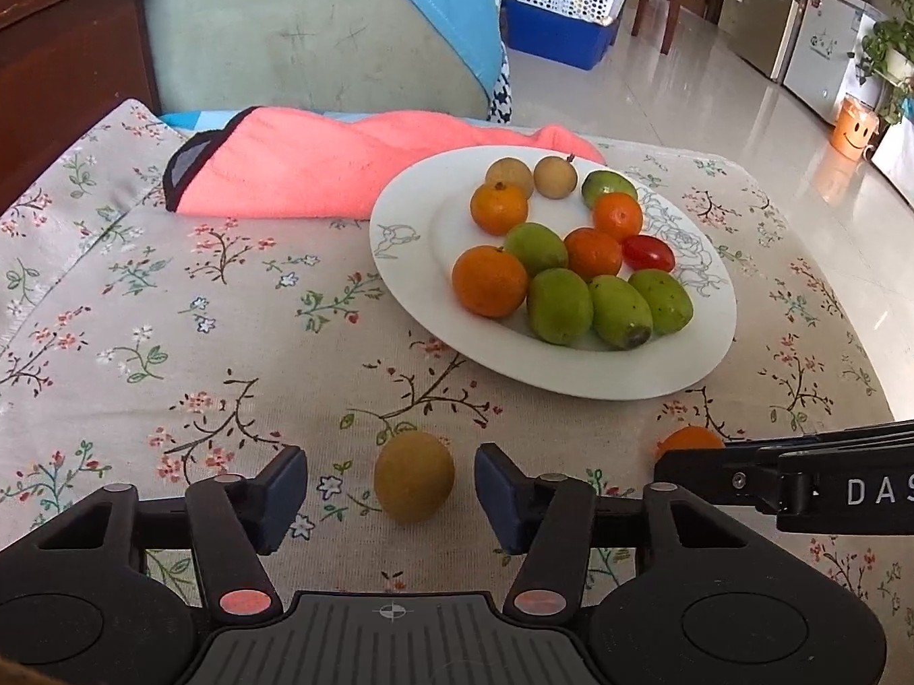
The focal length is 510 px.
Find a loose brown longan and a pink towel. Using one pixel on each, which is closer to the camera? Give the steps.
Loose brown longan: pixel (414, 477), depth: about 15.6 cm
Pink towel: pixel (293, 166), depth: about 28.4 cm
Comparison: 15.6 < 28.4
Answer: loose brown longan
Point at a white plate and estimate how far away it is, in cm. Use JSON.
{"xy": [408, 220], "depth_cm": 26.1}
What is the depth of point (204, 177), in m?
0.265
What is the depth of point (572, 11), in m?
1.357
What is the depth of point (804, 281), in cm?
27.3
